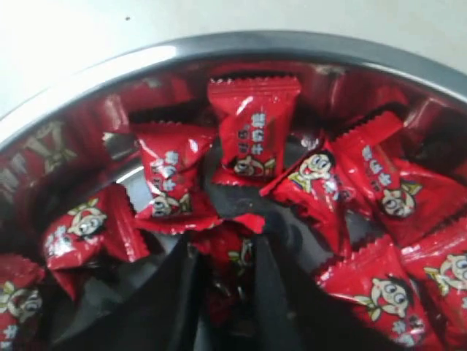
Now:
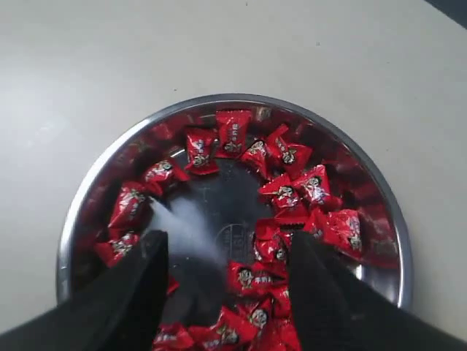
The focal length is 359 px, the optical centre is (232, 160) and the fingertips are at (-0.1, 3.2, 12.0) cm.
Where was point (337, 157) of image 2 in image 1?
out of view
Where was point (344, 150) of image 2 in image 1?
out of view
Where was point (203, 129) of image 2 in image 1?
[181, 120]
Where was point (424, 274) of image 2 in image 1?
out of view
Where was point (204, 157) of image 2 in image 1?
[177, 200]
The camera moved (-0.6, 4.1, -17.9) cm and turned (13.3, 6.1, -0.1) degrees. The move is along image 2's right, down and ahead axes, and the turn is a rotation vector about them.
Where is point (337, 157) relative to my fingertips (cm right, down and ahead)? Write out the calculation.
In image 1: out of view, so can't triangulate
Depth by eye ≈ 28.6 cm
Right of the camera = (x - centre x) * depth / focal length = (337 - 232) * 28.6 / 359 = 8.4 cm
Down from the camera = (y - centre y) * depth / focal length = (157 - 160) * 28.6 / 359 = -0.2 cm
From the fingertips = (right, down, depth) - fingertips = (8.4, -0.2, 28.6) - (-0.1, 3.2, 12.0) = (8.5, -3.4, 16.6) cm
Between the fingers? no
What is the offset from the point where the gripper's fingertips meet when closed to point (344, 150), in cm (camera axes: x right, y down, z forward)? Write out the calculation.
In image 1: out of view, so can't triangulate
Depth by eye ≈ 27.6 cm
Right of the camera = (x - centre x) * depth / focal length = (344 - 232) * 27.6 / 359 = 8.6 cm
Down from the camera = (y - centre y) * depth / focal length = (150 - 160) * 27.6 / 359 = -0.8 cm
From the fingertips = (right, down, depth) - fingertips = (8.6, -0.8, 27.6) - (-0.1, 3.2, 12.0) = (8.7, -4.0, 15.6) cm
Between the fingers? no
